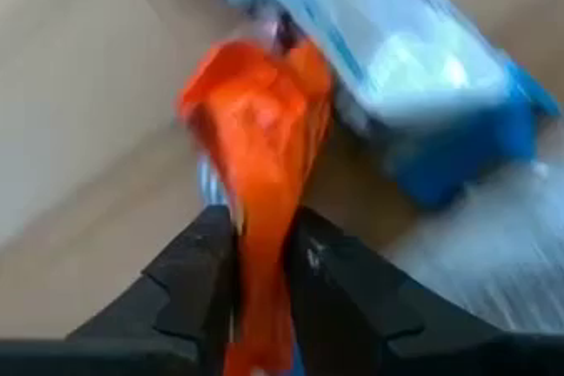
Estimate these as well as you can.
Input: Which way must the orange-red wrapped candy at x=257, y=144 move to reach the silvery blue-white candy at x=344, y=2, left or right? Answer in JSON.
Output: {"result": "right"}
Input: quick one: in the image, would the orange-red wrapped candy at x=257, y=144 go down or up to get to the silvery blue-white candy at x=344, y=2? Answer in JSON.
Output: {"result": "up"}
